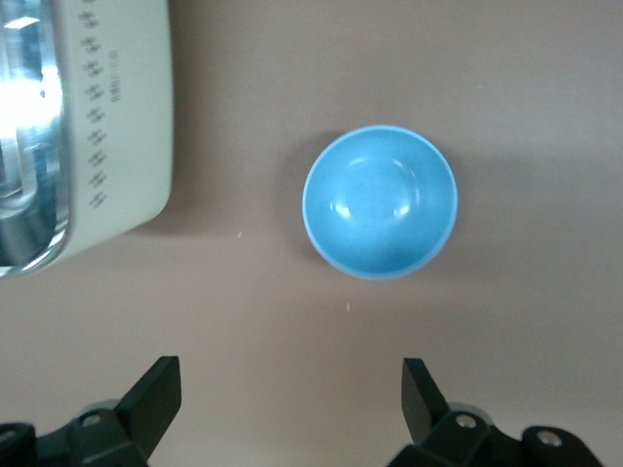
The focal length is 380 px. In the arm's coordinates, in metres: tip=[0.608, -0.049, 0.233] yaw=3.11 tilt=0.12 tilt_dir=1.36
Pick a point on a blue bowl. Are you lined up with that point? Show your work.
Blue bowl: pixel (379, 202)
Spot straight below the gripper: (309, 251)
Error right in the image ≈ 0.069 m
Error up in the image ≈ 0.052 m
Image right, in the arm's axes = (cos(yaw), sin(yaw)) = (cos(3.11), sin(3.11)) = (-1.000, 0.032)
Image up, in the arm's axes = (-sin(yaw), cos(yaw)) = (-0.032, -1.000)
Move = error right × image right + error up × image up = 0.069 × (-1.000, 0.032) + 0.052 × (-0.032, -1.000) = (-0.071, -0.050) m
Goal = tip + move = (0.608, -0.049) + (-0.071, -0.050) = (0.537, -0.099) m
Length of the move = √((-0.071)² + (-0.050)²) = 0.087 m
Lined up (within 0.02 m)? 0.087 ≥ 0.02, so no
